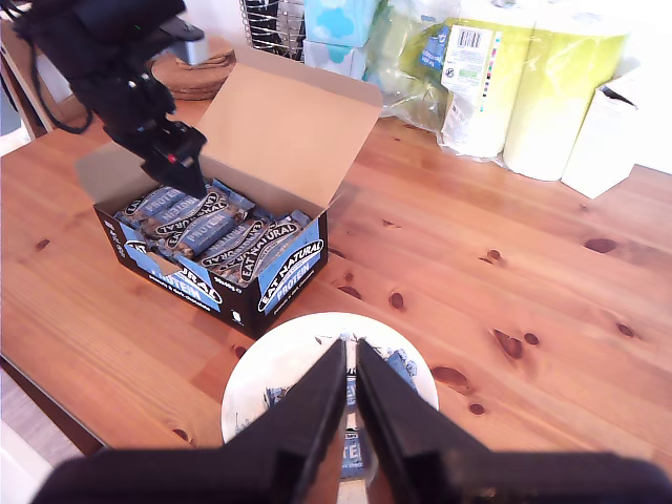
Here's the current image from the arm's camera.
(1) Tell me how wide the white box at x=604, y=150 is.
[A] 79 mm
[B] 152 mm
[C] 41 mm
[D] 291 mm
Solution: A
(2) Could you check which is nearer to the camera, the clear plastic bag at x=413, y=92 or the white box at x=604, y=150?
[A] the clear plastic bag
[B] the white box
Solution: B
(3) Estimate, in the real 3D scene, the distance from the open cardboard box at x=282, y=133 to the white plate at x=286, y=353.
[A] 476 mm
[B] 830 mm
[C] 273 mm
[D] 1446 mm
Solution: C
